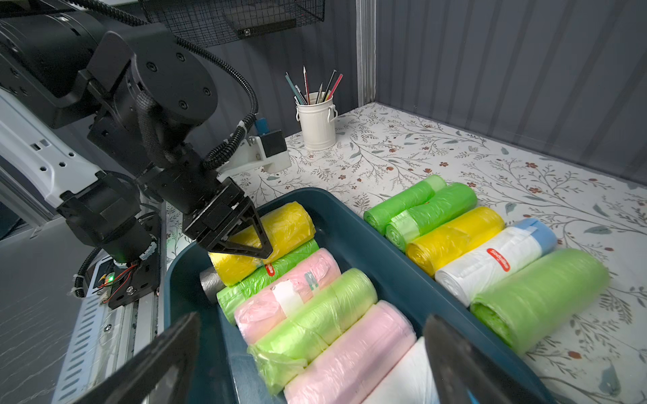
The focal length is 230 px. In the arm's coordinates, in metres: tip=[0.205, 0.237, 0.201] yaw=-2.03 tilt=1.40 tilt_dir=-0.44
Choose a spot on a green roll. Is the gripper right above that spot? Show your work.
Green roll: at (252, 283)
Spot straight below the gripper: below the image
Error right in the image ≈ -0.099 m
Error up in the image ≈ 0.123 m
Image right, in the arm's axes = (cos(yaw), sin(yaw)) = (cos(-2.03), sin(-2.03)) = (-0.443, -0.896)
Image up, in the arm's axes = (-sin(yaw), cos(yaw)) = (0.896, -0.443)
Move = error right × image right + error up × image up = -0.099 × (-0.443, -0.896) + 0.123 × (0.896, -0.443) = (0.154, 0.034) m
Target = tip + move = (0.205, 0.237) + (0.154, 0.034) = (0.359, 0.271) m
Length of the move = √(0.154² + 0.034²) = 0.158 m
Lined up (within 0.02 m)? 0.158 ≥ 0.02, so no
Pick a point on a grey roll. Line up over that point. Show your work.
Grey roll: at (210, 283)
Spot straight below the gripper: below the image
Error right in the image ≈ -0.160 m
Error up in the image ≈ 0.132 m
Image right, in the arm's axes = (cos(yaw), sin(yaw)) = (cos(-2.03), sin(-2.03)) = (-0.443, -0.896)
Image up, in the arm's axes = (-sin(yaw), cos(yaw)) = (0.896, -0.443)
Move = error right × image right + error up × image up = -0.160 × (-0.443, -0.896) + 0.132 × (0.896, -0.443) = (0.189, 0.085) m
Target = tip + move = (0.205, 0.237) + (0.189, 0.085) = (0.394, 0.322) m
Length of the move = √(0.189² + 0.085²) = 0.207 m
Lined up to begin with (within 0.02 m)? 0.207 ≥ 0.02, so no
